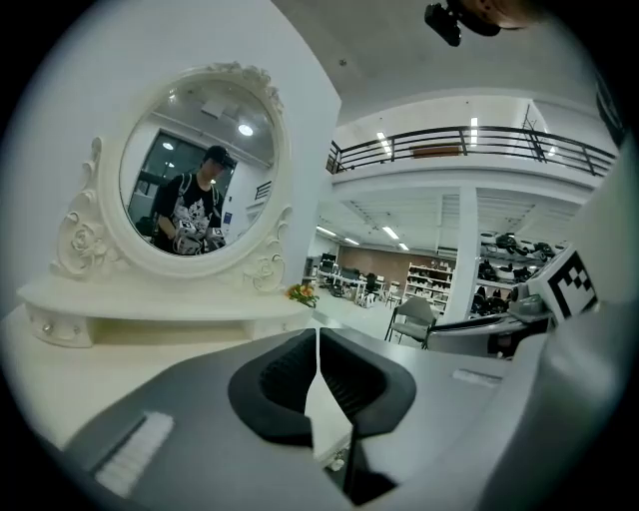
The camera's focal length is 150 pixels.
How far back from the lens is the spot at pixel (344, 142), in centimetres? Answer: 348.4 cm
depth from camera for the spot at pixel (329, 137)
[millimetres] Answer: 654 mm
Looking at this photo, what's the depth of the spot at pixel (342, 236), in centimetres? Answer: 456.5 cm
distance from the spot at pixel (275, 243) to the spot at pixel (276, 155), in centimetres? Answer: 30.6 cm
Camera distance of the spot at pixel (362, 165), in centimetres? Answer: 266.1 cm
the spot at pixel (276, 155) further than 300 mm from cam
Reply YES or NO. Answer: YES
